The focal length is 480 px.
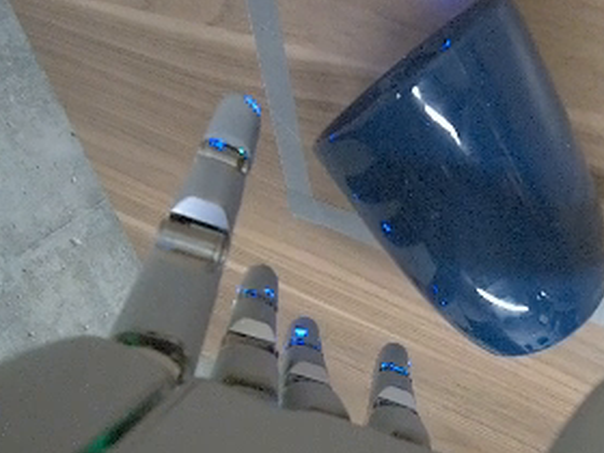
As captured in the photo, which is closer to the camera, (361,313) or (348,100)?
(348,100)

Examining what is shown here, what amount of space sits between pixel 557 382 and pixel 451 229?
16.7cm

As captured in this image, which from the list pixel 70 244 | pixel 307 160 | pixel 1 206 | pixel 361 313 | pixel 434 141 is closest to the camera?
pixel 434 141

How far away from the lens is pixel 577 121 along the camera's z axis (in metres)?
0.179

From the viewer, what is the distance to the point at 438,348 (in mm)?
307

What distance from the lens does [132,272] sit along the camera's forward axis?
0.523 metres

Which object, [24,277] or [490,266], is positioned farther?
[24,277]

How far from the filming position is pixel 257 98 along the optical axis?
0.959ft

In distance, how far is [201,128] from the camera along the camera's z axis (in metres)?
0.340

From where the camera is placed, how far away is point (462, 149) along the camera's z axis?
0.146 metres

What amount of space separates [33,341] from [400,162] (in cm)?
41.8

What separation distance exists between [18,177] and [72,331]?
5.33 inches

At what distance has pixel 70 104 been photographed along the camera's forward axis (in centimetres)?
42.6

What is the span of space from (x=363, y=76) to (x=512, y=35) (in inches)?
3.87

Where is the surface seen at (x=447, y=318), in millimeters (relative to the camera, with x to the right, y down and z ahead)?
(56, 33, 177)

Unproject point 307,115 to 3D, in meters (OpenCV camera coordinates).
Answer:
(0.006, -0.054, 0.275)

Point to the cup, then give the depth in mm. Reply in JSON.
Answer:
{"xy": [467, 203], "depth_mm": 150}

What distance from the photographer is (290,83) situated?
0.271 meters
